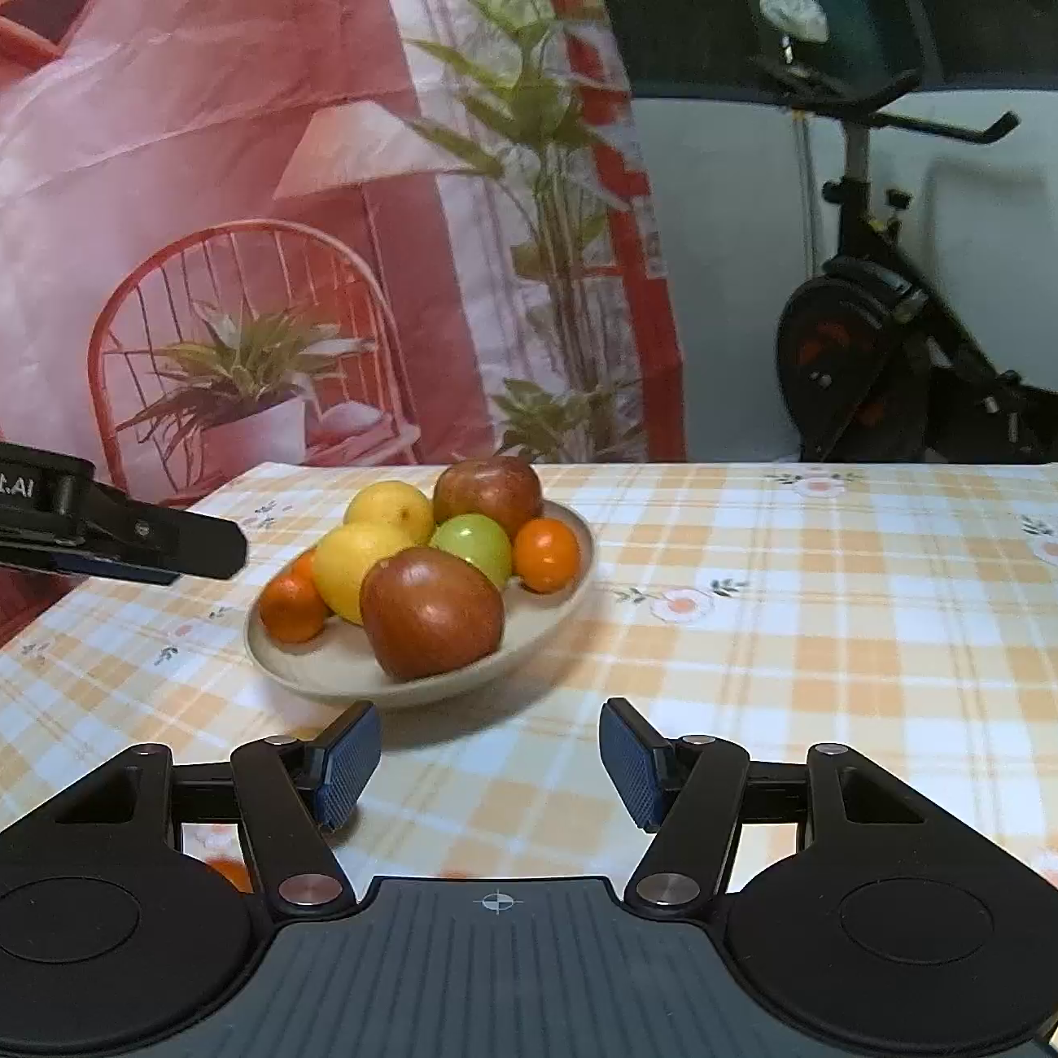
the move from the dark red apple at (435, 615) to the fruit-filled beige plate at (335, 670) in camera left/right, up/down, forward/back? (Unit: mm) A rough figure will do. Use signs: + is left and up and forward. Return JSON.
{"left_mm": 58, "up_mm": -33, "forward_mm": 62}
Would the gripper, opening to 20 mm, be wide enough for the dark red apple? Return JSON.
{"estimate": false}
